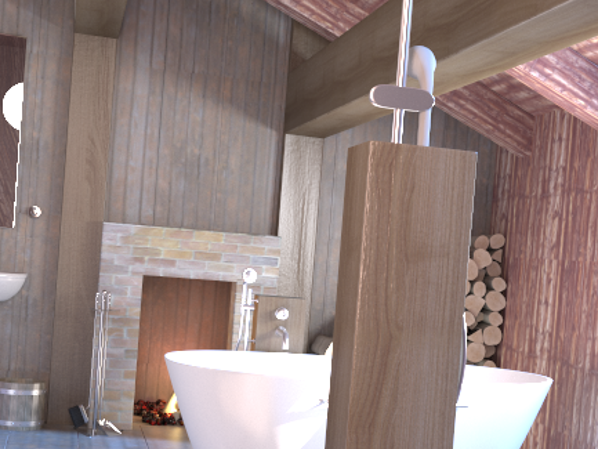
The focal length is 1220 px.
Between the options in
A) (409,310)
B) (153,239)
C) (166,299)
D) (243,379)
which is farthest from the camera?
(166,299)

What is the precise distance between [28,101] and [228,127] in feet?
4.10

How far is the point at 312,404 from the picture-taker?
5.57m

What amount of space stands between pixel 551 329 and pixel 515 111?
150cm

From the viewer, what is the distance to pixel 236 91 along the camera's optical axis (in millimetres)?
8257

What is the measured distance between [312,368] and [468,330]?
1804mm

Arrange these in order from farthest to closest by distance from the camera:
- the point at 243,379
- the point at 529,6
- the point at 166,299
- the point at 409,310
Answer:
the point at 166,299 > the point at 243,379 > the point at 529,6 > the point at 409,310

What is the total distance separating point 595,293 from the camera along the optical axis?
6593 mm

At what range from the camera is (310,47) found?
8.25 metres

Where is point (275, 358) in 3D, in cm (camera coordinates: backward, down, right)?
(-667, 73, -13)

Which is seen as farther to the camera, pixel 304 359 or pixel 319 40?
pixel 319 40

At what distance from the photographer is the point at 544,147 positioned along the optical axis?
760cm

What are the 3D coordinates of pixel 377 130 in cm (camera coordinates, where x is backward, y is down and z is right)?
(-843, -64, 54)

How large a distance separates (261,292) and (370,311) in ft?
17.3

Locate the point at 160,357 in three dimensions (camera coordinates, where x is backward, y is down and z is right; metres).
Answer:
(-9.32, 1.00, -1.02)

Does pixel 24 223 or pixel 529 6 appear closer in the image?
pixel 529 6

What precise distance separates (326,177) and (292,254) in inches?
23.1

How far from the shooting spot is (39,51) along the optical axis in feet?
26.4

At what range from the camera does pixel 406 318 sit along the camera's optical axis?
2815 millimetres

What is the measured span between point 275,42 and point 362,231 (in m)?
5.64

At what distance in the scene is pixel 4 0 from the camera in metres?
8.01

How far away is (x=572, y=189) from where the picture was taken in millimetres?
7077

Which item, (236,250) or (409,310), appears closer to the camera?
(409,310)
